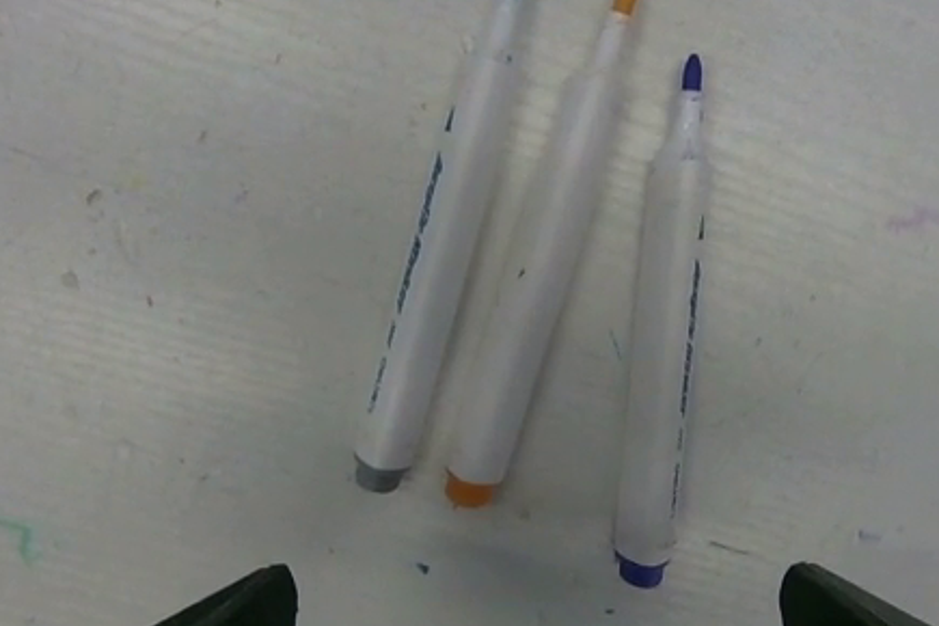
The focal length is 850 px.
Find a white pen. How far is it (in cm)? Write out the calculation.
Location: (467, 162)
Endpoints: (419, 215), (477, 231)
Apparent size = sqrt((477 - 419)^2 + (231 - 215)^2) = 60 px
Real size: about 1.2 cm
Distance = focal length * real size / apparent size = 850 * 1.2 / 60 = 17.0 cm
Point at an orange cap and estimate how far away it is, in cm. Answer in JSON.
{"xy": [463, 493], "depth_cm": 18.6}
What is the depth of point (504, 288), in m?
0.18
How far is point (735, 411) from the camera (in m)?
0.19
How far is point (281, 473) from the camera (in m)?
0.19
